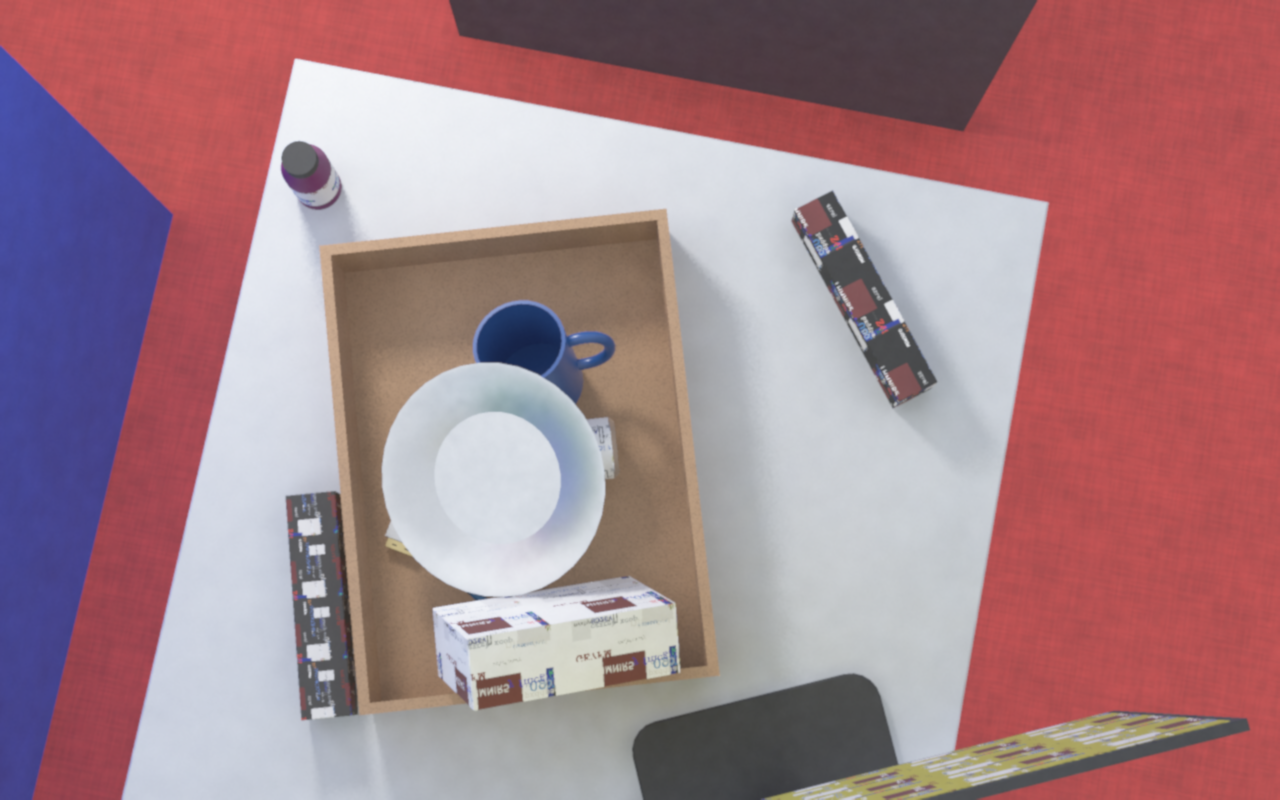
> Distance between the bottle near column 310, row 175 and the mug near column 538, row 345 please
25 cm
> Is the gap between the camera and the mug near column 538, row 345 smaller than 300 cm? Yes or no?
yes
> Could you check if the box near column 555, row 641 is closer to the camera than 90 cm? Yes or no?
no
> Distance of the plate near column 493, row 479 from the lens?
160 cm
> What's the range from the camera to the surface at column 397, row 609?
166 cm
